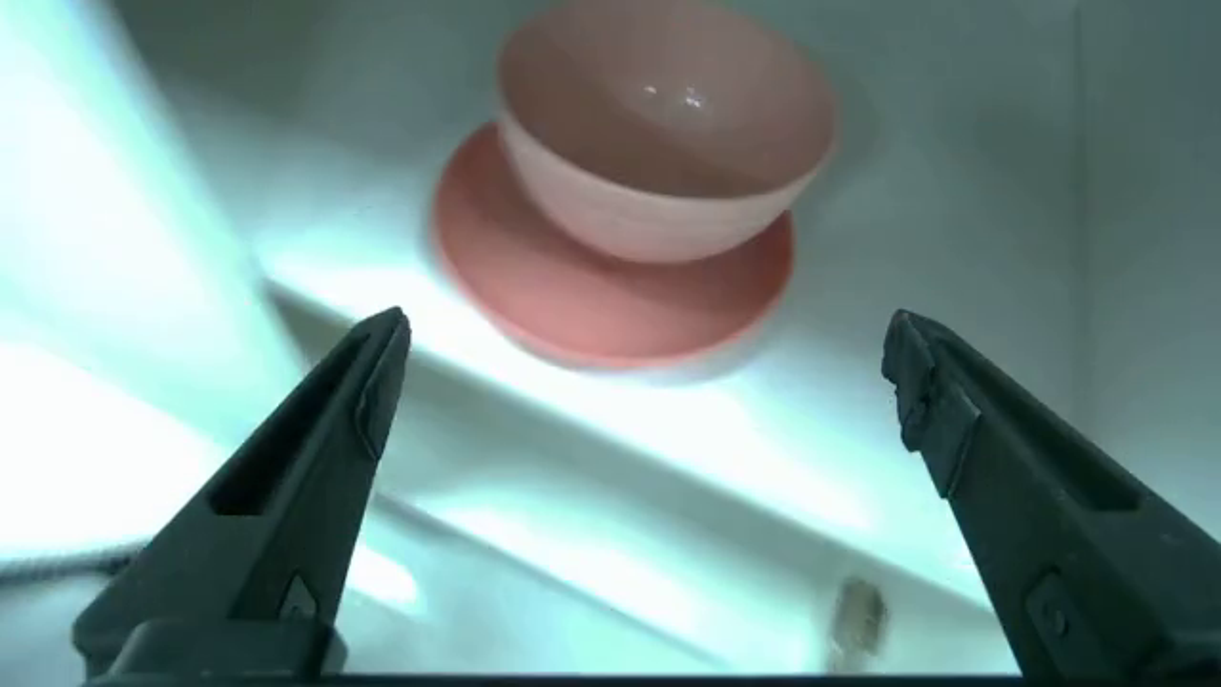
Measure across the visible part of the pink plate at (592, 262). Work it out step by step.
Real size ≈ 14.0 cm
Edge pixels: (436, 216), (763, 313)
Size in pixels = √((763 − 436)² + (313 − 216)²) = 341 px
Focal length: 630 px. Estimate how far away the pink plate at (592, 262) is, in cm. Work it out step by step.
Depth = focal length × real size ÷ size in pixels = 630 × 14.0 ÷ 341 = 25.9 cm
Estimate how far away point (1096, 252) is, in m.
0.287
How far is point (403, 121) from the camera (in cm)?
30.0
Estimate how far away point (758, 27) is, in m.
0.268
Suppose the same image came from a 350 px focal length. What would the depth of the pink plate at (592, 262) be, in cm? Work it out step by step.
Depth = focal length × real size ÷ size in pixels = 350 × 14.0 ÷ 341 = 14.4 cm
